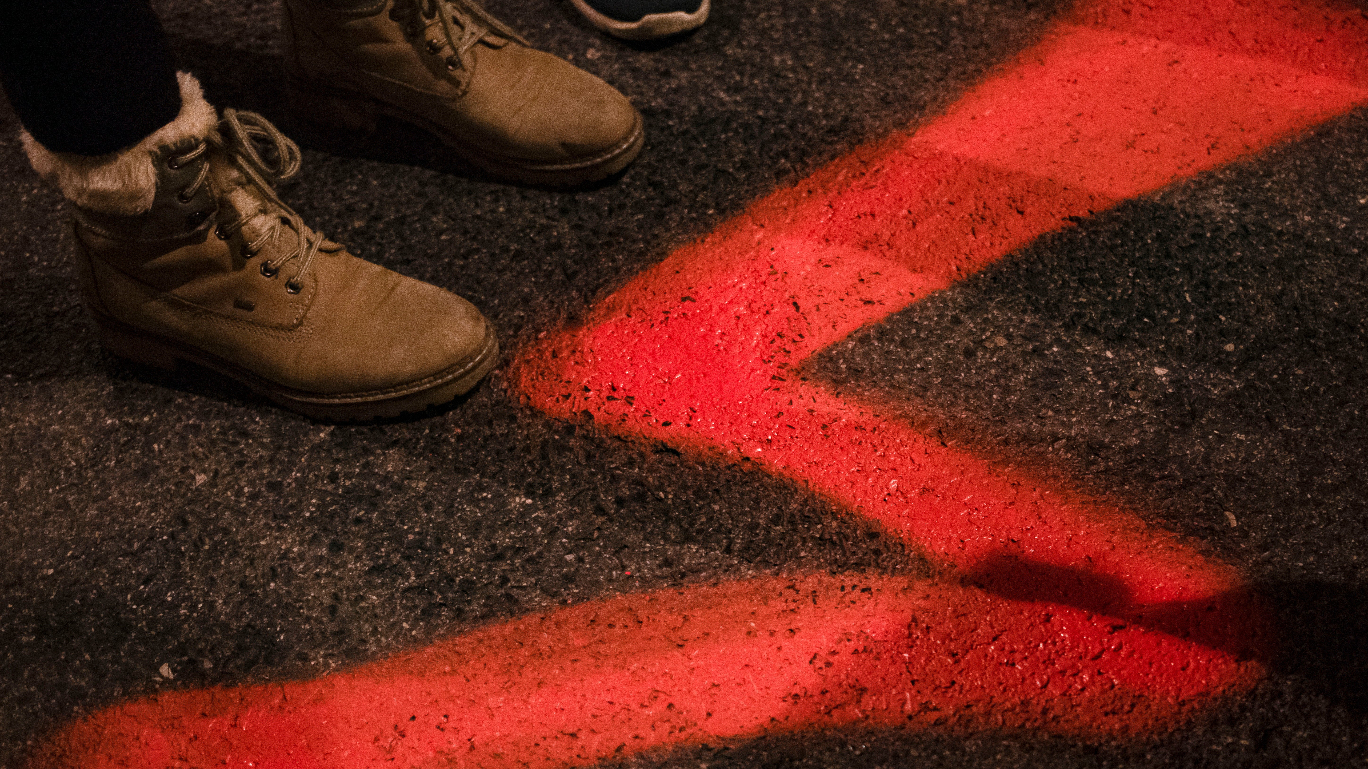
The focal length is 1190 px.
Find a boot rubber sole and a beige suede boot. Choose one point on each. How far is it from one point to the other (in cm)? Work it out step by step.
Boot rubber sole: at (304, 399), depth ≈ 82.7 cm
Beige suede boot: at (252, 274), depth ≈ 79.7 cm
Gap across the image ≈ 8.6 cm
Depth gap = 82.7 − 79.7 = 3.0 cm
Distance = √(gap across the image² + depth gap²) = √(8.6² + 3.0²) = 9.1 cm
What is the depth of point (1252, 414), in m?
0.84
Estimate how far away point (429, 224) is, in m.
0.95
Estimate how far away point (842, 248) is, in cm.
93.2
